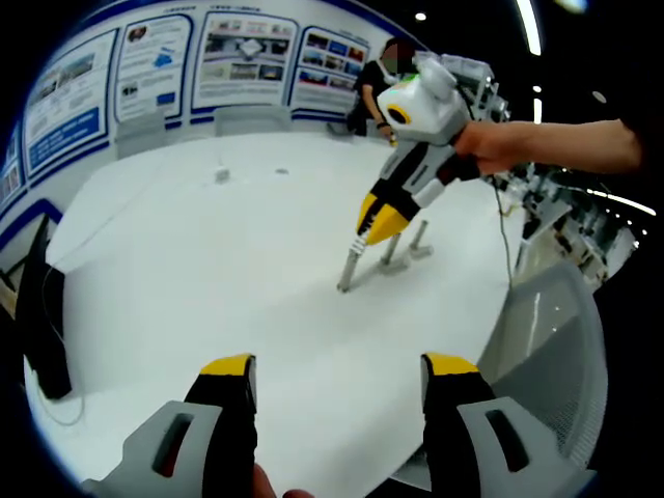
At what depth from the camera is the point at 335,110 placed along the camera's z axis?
2.312 metres

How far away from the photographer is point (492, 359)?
32.0 cm

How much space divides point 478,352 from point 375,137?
5.414 feet

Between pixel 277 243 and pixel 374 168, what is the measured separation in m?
0.576

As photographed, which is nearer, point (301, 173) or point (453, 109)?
point (453, 109)

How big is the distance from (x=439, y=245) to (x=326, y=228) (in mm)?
240

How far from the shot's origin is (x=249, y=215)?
374mm

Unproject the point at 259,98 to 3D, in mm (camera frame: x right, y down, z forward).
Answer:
(-748, -1549, 1693)

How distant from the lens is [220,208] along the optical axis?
37.5 centimetres

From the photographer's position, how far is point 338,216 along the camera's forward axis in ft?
1.404

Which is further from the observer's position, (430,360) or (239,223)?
(239,223)

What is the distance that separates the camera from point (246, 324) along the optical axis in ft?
0.711

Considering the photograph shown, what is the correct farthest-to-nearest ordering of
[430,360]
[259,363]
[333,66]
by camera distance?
[333,66]
[259,363]
[430,360]

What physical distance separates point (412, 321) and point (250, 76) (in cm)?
231.8

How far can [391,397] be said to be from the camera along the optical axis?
0.182 meters

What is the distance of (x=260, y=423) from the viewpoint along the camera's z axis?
141 millimetres

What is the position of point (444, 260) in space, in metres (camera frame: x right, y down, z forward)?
(0.209, 0.013, 0.385)

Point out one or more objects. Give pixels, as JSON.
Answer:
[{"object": "mesh chair", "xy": [550, 342]}]
